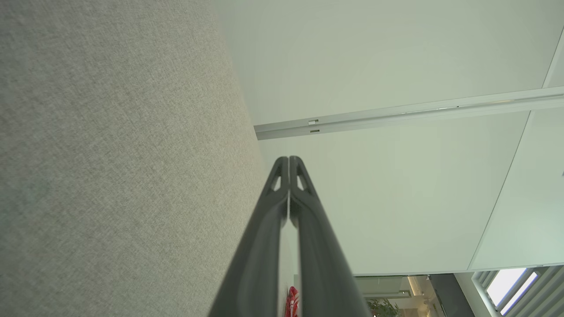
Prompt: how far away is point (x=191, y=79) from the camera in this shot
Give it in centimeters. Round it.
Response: From the lens, point (x=191, y=79) is about 24 centimeters away.

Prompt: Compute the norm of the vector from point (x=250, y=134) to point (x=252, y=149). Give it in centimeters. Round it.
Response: The distance from point (x=250, y=134) to point (x=252, y=149) is 3 centimeters.

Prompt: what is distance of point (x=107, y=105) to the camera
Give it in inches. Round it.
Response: From where the picture was taken, point (x=107, y=105) is about 5 inches away.

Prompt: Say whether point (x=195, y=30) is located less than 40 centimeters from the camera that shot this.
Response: yep

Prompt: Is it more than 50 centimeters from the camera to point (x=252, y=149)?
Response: nope

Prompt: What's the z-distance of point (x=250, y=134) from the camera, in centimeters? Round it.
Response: Point (x=250, y=134) has a depth from the camera of 41 centimeters.

